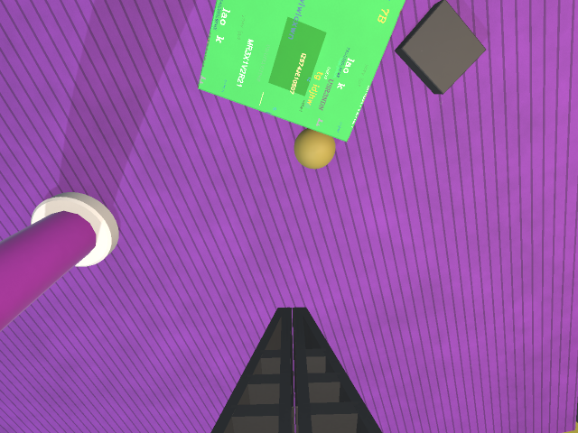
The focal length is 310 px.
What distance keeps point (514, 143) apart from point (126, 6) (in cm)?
42.0

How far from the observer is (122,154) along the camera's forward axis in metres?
0.339

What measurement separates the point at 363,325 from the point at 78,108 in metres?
0.436

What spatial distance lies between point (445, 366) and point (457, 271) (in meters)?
0.172

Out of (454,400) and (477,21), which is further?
(454,400)

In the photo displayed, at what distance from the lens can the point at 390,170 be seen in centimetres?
34.9

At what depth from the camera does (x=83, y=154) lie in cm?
33.8

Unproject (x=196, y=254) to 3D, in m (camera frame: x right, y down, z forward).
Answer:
(-0.117, 0.049, 0.388)

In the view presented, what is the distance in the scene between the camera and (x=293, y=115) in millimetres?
237

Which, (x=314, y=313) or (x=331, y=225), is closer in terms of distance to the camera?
(x=331, y=225)

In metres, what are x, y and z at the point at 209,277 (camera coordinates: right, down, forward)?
(-0.103, 0.080, 0.401)

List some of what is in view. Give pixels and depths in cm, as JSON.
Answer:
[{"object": "ball", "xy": [313, 149], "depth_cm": 29.7}, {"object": "box", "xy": [299, 57], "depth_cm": 22.2}]

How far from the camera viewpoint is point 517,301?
1.384 feet

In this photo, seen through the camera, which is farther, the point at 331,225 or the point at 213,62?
the point at 331,225

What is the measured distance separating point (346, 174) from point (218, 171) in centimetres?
14.6

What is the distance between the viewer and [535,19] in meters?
0.294

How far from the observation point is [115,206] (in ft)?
1.188

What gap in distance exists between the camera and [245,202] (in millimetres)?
362
